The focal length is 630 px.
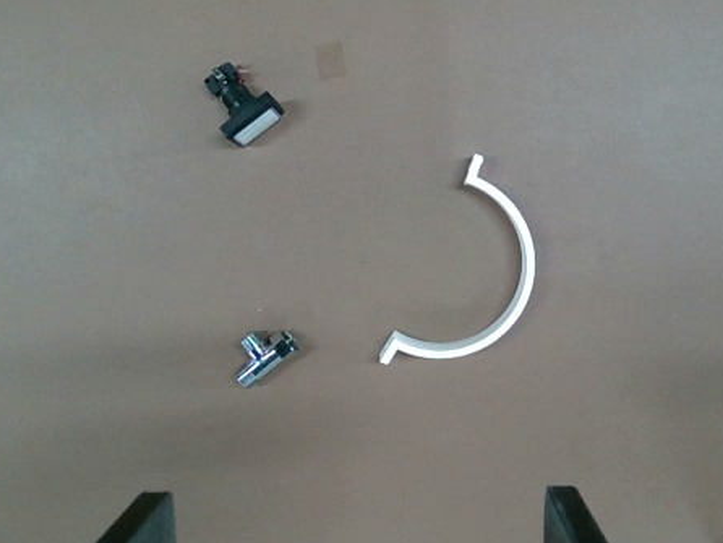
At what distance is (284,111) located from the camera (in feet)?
1.78

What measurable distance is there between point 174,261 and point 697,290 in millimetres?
461

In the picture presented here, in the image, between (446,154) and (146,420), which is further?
(146,420)

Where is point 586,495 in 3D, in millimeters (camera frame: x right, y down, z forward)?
(204, 204, 559)

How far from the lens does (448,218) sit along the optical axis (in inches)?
21.34

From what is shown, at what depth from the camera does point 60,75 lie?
1.808 ft

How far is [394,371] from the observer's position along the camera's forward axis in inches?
21.97

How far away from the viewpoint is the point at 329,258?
1.810ft

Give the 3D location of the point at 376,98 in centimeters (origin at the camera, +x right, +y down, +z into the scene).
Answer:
(1.4, -14.8, 53.6)

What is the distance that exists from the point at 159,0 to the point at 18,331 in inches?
12.40

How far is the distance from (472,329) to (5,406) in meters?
0.42

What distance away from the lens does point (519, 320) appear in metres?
0.55

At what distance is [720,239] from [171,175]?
1.582 feet

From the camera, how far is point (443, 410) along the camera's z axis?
22.01 inches

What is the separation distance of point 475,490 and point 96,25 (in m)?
0.53

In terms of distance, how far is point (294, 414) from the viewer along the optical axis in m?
0.57

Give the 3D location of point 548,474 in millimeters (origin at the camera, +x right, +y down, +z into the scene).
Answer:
(170, 183, 559)

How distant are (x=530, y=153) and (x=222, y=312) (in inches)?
11.90

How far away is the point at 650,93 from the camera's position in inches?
20.49

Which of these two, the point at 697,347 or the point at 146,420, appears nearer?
the point at 697,347
